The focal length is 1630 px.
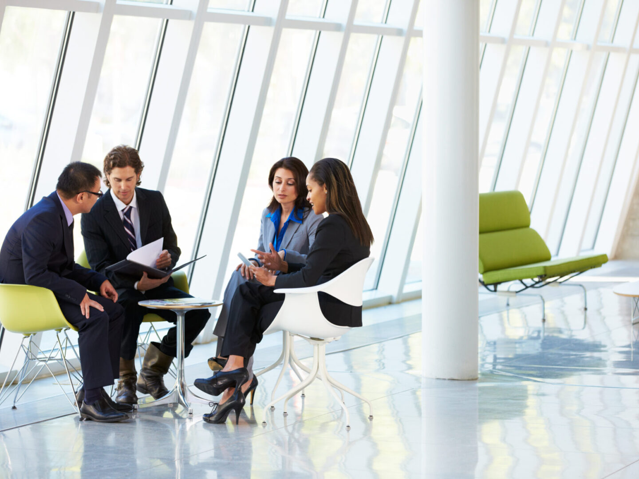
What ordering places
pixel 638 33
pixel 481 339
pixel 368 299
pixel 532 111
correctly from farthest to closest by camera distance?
pixel 638 33, pixel 532 111, pixel 368 299, pixel 481 339

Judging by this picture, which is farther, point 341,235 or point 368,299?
point 368,299

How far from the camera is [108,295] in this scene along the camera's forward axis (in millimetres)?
8227

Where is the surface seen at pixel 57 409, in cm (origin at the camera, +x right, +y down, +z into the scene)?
(-134, 87, 838)

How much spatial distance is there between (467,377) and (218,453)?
118 inches

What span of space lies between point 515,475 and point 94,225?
325cm

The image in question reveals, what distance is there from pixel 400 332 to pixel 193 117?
97.3 inches

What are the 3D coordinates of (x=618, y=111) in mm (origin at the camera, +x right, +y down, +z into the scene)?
(4407, -1892, 24005)

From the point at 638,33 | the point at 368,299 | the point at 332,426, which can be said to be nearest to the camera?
the point at 332,426

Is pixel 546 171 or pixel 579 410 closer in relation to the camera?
pixel 579 410

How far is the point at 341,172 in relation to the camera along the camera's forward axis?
7.88m

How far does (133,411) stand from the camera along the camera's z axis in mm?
8256

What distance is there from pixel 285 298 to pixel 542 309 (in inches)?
280

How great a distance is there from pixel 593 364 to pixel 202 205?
360 cm

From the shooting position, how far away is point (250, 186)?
13601 millimetres

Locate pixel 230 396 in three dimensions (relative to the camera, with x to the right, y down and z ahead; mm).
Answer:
(-427, 754, 7823)

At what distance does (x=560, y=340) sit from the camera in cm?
1200

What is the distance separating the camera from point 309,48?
13.9m

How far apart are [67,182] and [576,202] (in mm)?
16522

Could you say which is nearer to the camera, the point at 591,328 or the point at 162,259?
the point at 162,259

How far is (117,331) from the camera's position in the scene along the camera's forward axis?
322 inches

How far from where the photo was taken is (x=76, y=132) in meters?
9.59

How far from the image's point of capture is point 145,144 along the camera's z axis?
11.2 metres
